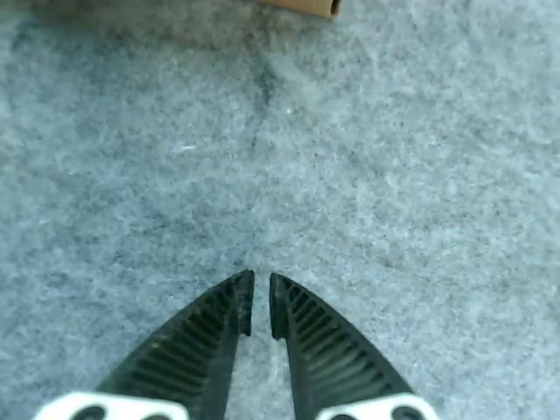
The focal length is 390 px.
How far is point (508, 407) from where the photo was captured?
13.6 cm

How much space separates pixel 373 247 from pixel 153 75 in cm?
9.9

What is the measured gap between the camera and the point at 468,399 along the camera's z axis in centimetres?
13.5

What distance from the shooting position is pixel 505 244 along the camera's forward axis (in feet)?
0.467

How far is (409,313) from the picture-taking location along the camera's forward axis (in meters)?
0.137

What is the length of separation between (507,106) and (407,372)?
10.4 centimetres

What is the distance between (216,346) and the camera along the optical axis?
9.3cm

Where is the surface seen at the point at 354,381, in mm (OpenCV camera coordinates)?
(14, 35, 82)

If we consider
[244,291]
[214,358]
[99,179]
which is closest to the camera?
[214,358]

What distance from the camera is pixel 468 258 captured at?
5.54 inches

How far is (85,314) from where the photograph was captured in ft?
0.422

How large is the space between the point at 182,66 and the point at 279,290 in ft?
0.286

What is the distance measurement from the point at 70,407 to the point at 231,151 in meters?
0.090

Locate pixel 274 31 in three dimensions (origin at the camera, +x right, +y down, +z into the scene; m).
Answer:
(-0.006, -0.066, 0.146)

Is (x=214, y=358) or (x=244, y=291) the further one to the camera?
(x=244, y=291)

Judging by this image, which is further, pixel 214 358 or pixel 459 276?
pixel 459 276

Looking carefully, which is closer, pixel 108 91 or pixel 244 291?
pixel 244 291

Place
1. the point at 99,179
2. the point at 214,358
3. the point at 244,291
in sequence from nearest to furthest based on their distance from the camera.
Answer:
1. the point at 214,358
2. the point at 244,291
3. the point at 99,179

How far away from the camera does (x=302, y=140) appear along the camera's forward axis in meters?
0.141

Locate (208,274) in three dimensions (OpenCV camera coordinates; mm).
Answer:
(-27, 22, 133)

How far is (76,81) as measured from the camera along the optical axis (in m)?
0.138
